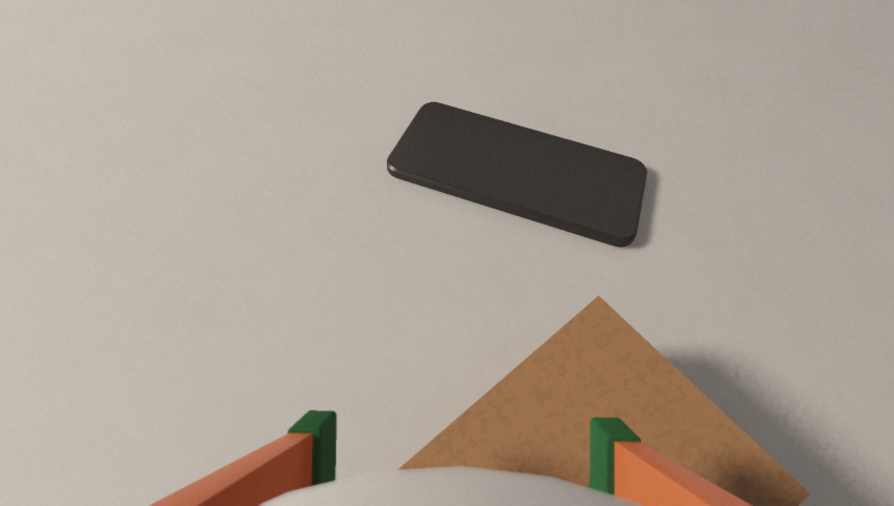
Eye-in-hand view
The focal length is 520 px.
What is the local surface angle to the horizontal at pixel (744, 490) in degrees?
19
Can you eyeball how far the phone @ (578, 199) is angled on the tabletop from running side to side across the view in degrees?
20
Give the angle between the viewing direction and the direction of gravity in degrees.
38
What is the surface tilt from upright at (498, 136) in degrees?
90
